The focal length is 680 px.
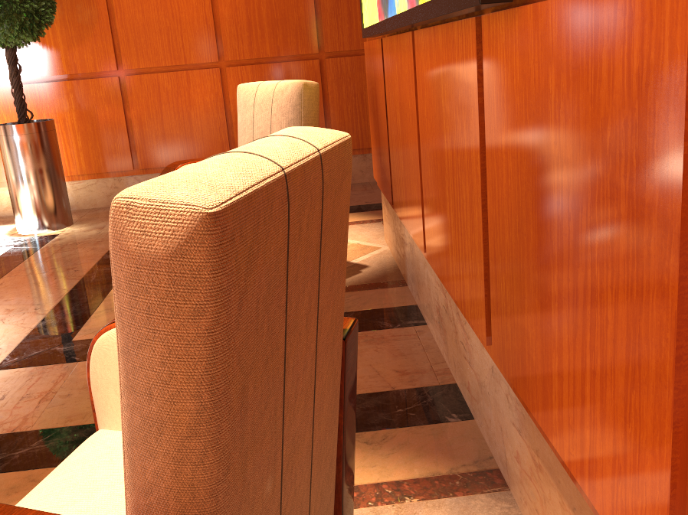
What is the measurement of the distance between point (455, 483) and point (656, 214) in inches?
45.6

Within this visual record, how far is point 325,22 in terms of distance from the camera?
17.4 feet

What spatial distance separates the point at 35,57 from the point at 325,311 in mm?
5082

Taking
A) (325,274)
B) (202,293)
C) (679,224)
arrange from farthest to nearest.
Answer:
(325,274) → (679,224) → (202,293)

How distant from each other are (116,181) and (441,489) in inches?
180

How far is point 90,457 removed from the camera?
4.24ft

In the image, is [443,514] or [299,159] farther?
[443,514]

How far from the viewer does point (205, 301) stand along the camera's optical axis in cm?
65

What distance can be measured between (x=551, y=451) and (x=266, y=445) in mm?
715

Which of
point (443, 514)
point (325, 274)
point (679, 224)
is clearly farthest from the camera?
point (443, 514)

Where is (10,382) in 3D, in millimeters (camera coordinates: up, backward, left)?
(-461, -2521, 1227)

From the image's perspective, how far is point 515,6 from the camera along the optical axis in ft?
3.96

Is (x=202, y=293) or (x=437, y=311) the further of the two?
(x=437, y=311)

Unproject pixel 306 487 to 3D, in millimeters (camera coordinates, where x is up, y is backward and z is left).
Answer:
(-362, -1088, 59)

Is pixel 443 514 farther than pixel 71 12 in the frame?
No

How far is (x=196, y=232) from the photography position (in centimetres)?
63

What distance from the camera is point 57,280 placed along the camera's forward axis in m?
3.73

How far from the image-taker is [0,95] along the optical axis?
17.4 ft

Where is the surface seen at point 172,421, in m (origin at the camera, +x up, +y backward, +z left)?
(-0.16, -0.69, 0.17)

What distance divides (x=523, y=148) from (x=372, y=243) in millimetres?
2720

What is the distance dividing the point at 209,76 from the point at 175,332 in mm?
5035

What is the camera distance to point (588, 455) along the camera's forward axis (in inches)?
41.4

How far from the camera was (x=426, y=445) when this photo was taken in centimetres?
191
